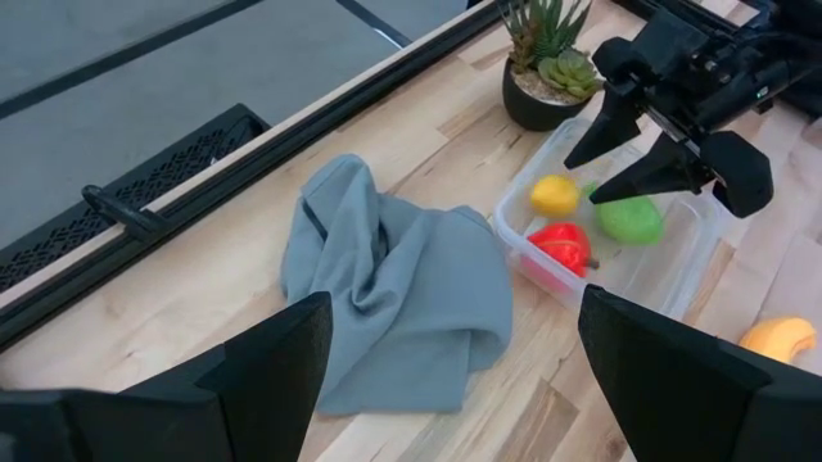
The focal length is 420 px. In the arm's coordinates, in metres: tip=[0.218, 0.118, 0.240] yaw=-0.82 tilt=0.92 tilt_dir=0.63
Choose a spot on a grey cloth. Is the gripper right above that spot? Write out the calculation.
Grey cloth: at (406, 262)
Going straight down, the gripper lands at: (379, 431)
Offset right in the image ~ 0.010 m
Offset up in the image ~ 0.111 m
Image right, in the arm's axes = (cos(yaw), sin(yaw)) = (cos(-0.82), sin(-0.82)) = (0.682, -0.731)
Image up, in the arm's axes = (-sin(yaw), cos(yaw)) = (0.731, 0.682)
Move = offset right * image right + offset up * image up = 0.010 * (0.682, -0.731) + 0.111 * (0.731, 0.682) = (0.088, 0.068) m
New position = tip + move = (0.218, 0.118) + (0.088, 0.068) = (0.306, 0.186) m
Distance to move = sqrt(0.088**2 + 0.068**2) = 0.111 m
Lined up (within 0.02 m)? 0.111 >= 0.02, so no
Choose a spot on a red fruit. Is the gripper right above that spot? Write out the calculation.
Red fruit: at (560, 239)
Going straight down, the gripper lands at: (379, 431)
Offset right in the image ~ 0.145 m
Offset up in the image ~ 0.148 m
Image right, in the arm's axes = (cos(yaw), sin(yaw)) = (cos(-0.82), sin(-0.82)) = (0.682, -0.731)
Image up, in the arm's axes = (-sin(yaw), cos(yaw)) = (0.731, 0.682)
Move = offset right * image right + offset up * image up = 0.145 * (0.682, -0.731) + 0.148 * (0.731, 0.682) = (0.207, -0.005) m
New position = tip + move = (0.218, 0.118) + (0.207, -0.005) = (0.425, 0.113) m
Distance to move = sqrt(0.207**2 + (-0.005)**2) = 0.207 m
Lined up (within 0.02 m)? 0.207 >= 0.02, so no
